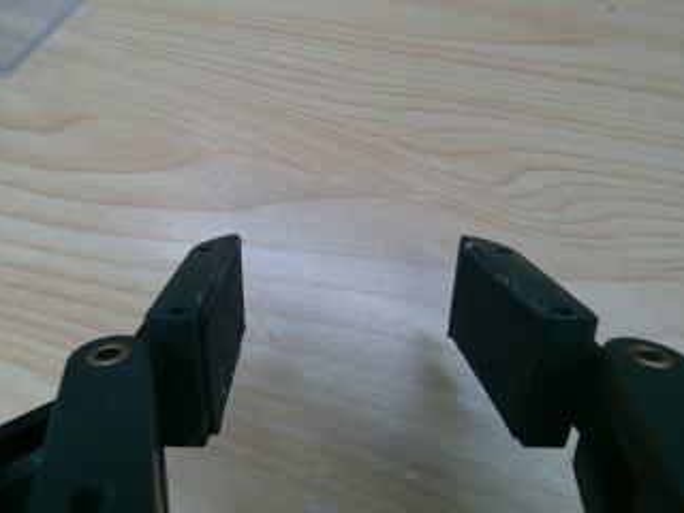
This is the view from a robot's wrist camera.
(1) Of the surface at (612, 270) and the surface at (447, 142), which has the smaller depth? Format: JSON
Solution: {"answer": "surface at (612, 270)"}
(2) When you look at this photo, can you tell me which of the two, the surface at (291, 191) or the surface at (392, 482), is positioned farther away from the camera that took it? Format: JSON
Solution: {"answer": "surface at (291, 191)"}
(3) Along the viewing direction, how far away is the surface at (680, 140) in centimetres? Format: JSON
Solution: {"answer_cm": 15.7}
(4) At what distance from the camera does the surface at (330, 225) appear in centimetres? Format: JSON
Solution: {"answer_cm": 14.0}
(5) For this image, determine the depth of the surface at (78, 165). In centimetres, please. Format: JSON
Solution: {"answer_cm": 15.1}
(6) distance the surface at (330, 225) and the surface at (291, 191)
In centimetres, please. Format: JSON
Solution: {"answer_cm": 1.8}
